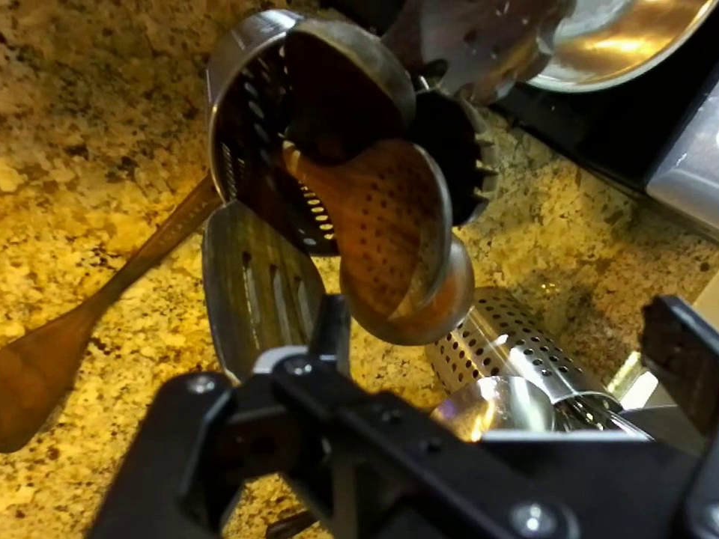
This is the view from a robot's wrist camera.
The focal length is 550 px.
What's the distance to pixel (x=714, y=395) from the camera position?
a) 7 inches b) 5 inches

b)

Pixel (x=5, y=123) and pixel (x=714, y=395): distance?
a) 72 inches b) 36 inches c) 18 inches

c)

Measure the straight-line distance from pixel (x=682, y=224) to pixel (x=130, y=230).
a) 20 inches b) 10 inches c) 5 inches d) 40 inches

a)

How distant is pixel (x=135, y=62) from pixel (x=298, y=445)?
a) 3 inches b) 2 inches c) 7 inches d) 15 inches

d)

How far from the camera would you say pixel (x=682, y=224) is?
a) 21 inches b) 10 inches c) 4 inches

a)

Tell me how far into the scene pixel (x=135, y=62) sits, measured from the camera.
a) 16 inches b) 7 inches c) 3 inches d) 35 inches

a)

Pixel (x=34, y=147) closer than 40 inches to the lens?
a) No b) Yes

b)

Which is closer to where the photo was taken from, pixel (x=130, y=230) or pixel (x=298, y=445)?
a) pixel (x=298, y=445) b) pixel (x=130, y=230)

a)

